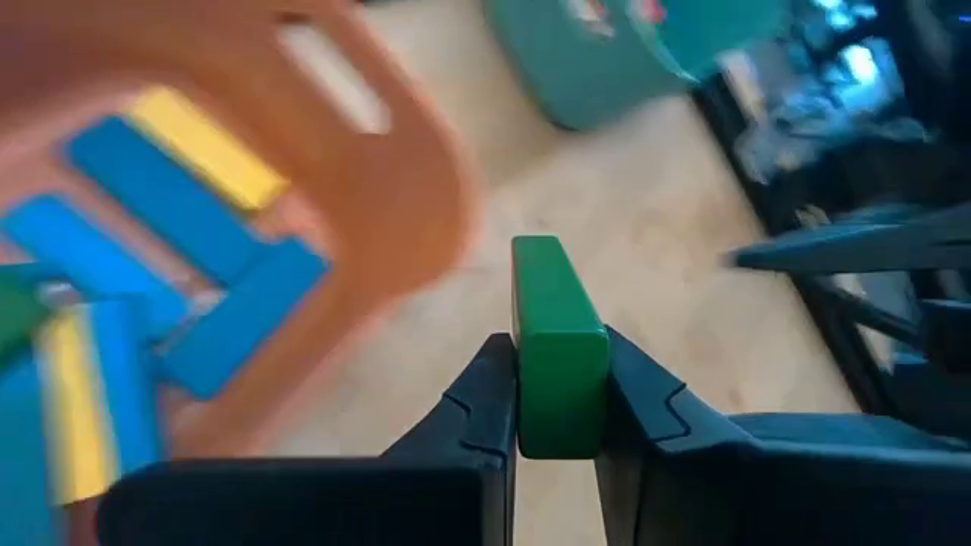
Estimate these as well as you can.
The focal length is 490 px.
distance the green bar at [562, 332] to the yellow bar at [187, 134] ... 24 cm
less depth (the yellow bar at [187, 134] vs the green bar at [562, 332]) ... the green bar
